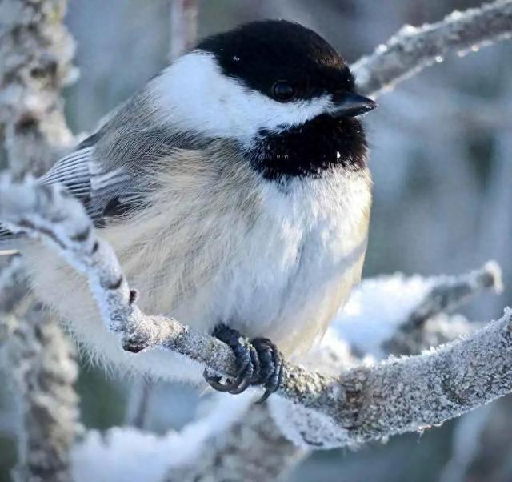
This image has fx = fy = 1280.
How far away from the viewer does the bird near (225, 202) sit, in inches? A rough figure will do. 10 inches
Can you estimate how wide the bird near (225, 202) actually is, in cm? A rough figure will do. 6 centimetres
